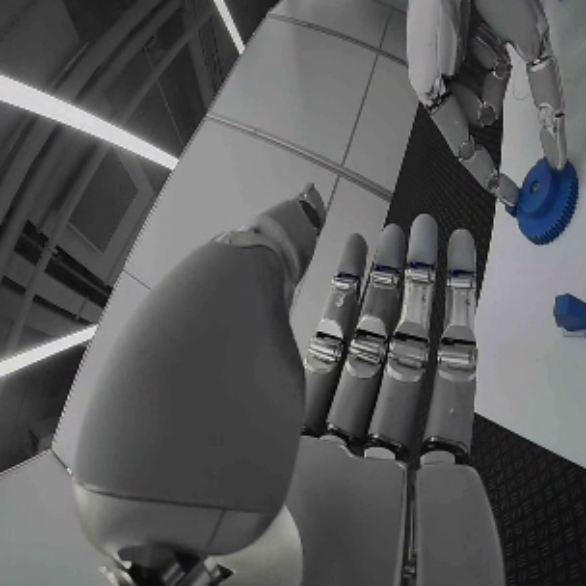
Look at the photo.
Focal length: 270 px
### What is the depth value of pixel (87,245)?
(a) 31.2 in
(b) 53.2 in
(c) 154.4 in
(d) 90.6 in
(d)

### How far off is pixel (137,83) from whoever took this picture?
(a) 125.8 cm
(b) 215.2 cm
(b)

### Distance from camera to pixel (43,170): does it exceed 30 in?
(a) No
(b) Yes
(b)

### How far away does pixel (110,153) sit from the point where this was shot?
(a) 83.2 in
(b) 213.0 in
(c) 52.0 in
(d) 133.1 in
(a)

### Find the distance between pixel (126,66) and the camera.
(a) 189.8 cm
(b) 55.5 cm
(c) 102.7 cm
(a)

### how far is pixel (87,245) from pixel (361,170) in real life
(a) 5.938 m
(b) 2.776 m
(b)

